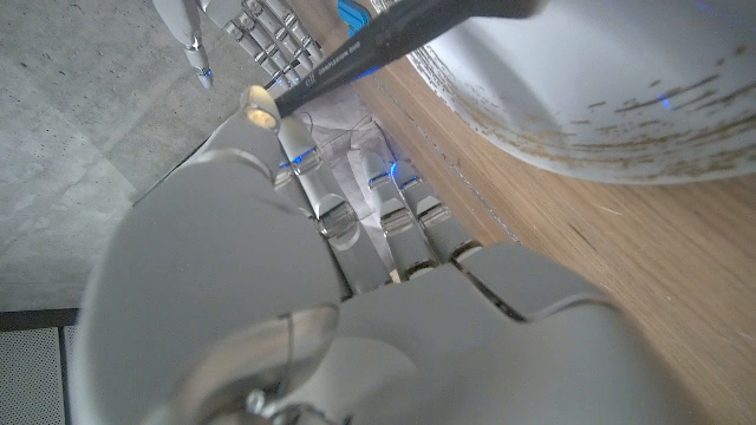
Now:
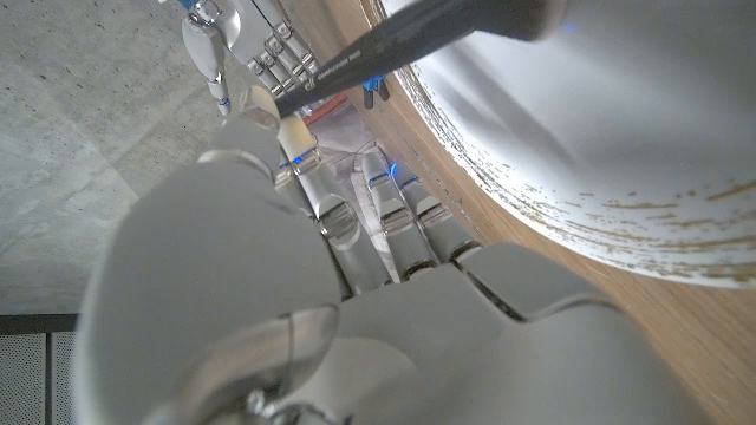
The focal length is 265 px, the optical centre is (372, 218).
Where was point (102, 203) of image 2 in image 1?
[99, 196]
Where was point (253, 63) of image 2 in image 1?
[231, 27]
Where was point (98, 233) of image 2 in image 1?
[98, 226]
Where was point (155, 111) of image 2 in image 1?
[143, 97]
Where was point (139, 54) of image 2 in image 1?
[121, 36]
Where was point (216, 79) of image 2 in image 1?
[193, 46]
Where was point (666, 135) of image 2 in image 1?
out of view
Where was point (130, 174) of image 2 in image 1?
[124, 164]
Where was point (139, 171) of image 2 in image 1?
[134, 161]
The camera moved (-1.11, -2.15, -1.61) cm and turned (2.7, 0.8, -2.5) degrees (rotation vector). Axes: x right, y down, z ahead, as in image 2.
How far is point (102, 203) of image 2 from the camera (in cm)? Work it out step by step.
Same point in image 1: (99, 196)
Lens distortion: small
Without the rotation = (99, 196) rotated by (-2.7, -0.8, 2.5) degrees = (93, 196)
Disparity in x = 93 - 102 = -9 px, too small to triangulate
Depth by eye ~ 90.3 cm
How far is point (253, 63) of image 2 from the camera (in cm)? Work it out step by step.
Same point in image 1: (231, 27)
Lens distortion: small, but non-square pixels can throw off triangulation
Depth by eye ~ 36.1 cm
